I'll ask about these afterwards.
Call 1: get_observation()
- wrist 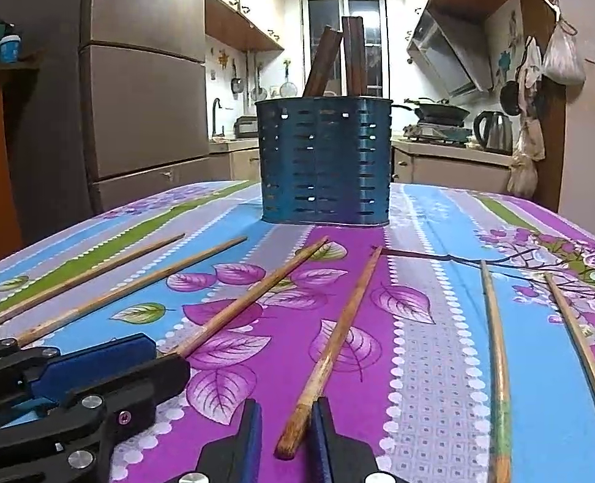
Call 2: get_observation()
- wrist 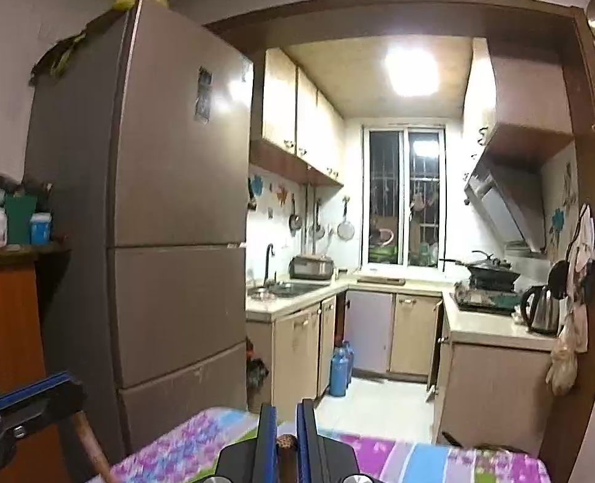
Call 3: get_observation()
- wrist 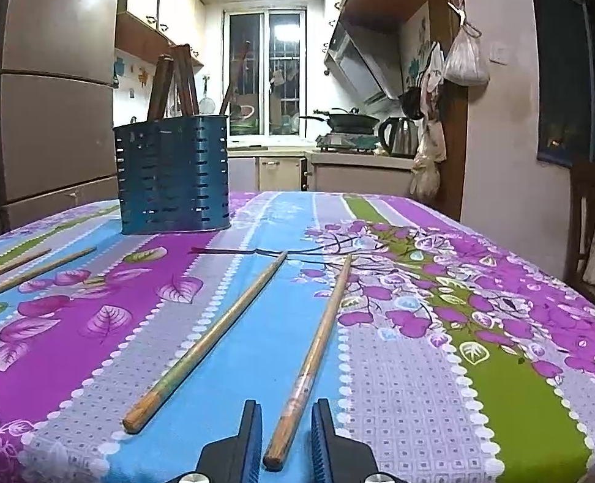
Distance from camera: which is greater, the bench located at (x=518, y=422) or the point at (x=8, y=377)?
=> point at (x=8, y=377)
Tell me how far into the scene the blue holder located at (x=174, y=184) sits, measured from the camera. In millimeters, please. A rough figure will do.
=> 425
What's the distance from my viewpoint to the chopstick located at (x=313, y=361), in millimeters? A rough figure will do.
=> 160
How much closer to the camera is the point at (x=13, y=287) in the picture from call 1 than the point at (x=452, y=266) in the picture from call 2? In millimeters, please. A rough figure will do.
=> 2920
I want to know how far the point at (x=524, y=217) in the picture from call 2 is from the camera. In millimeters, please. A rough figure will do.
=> 1814
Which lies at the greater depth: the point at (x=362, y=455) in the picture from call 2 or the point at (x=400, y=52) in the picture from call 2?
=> point at (x=400, y=52) in the picture from call 2
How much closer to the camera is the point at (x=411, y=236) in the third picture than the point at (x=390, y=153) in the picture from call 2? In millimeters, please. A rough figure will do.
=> 3042
